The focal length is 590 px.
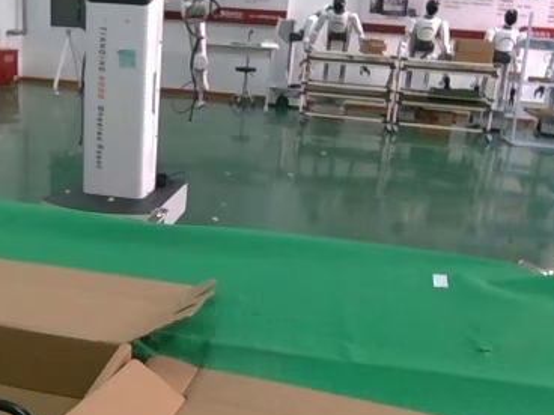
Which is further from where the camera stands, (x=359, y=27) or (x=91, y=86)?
(x=359, y=27)

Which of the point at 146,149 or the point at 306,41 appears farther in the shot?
the point at 306,41

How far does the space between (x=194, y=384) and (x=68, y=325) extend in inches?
4.91

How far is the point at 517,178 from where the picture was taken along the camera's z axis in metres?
4.75

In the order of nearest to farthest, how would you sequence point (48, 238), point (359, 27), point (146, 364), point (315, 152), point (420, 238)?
point (146, 364) < point (48, 238) < point (420, 238) < point (315, 152) < point (359, 27)

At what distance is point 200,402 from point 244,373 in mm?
64

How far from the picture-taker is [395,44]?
6466 millimetres

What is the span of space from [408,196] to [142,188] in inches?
80.81

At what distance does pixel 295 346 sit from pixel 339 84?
601.1cm

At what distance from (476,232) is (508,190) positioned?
3.662ft

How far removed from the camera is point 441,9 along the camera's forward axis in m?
6.43

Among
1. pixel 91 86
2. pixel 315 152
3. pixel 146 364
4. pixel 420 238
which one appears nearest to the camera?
pixel 146 364

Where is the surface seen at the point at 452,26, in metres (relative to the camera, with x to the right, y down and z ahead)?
(1.850, -1.934, 6.438)

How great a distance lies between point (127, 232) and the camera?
800 millimetres

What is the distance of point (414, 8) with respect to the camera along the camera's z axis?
6428 millimetres

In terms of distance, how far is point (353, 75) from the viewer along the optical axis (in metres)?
6.38

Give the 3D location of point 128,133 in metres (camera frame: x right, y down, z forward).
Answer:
(-0.647, -0.325, 2.517)

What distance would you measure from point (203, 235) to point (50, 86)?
6861 millimetres

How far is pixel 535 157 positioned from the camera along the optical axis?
5494 millimetres

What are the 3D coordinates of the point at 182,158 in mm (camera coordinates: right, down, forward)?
(-729, -377, 4496)

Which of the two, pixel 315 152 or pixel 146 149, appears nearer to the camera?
pixel 146 149

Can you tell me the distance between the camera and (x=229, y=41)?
21.863 feet

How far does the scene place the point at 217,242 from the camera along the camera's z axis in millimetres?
786
